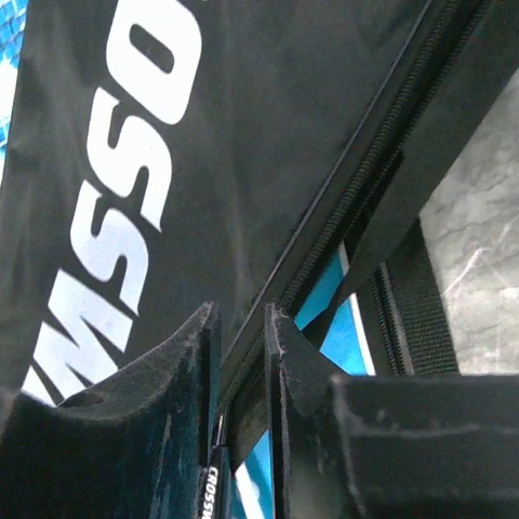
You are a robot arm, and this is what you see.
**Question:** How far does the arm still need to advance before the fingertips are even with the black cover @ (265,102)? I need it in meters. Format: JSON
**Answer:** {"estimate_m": 0.090}

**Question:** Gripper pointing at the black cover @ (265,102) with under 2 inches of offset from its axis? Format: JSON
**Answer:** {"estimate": true}

